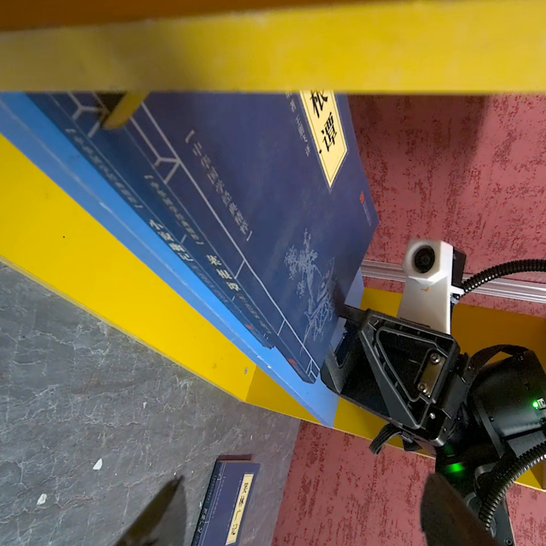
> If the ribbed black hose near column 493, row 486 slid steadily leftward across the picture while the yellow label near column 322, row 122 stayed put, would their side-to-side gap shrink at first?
yes
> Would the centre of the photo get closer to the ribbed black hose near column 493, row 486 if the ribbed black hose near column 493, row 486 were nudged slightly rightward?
no
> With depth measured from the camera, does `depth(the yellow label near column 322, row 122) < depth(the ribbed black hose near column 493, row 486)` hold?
yes
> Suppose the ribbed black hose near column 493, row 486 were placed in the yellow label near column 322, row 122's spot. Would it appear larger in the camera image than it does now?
yes
